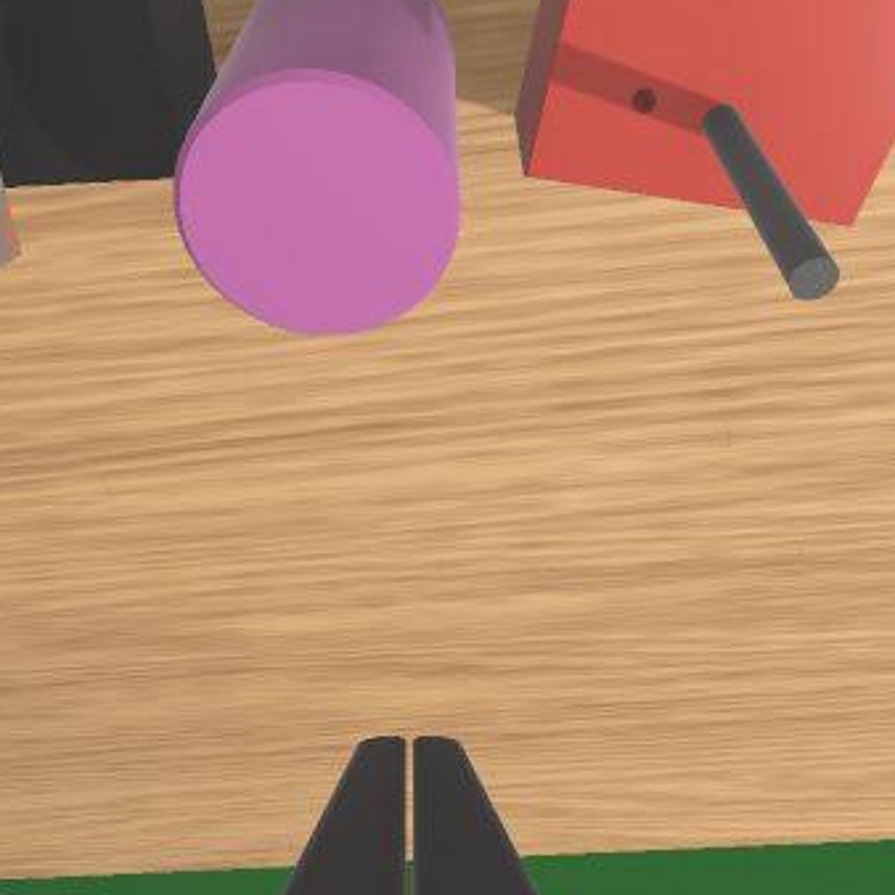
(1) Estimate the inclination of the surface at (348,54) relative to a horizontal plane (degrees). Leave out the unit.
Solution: 90
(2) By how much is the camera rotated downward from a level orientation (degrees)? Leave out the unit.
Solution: 50
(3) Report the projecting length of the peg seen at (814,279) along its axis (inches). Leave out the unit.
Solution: 2.1
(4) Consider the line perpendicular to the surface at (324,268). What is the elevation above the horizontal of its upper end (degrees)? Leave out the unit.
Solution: 90
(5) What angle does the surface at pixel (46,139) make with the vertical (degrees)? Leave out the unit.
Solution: 90
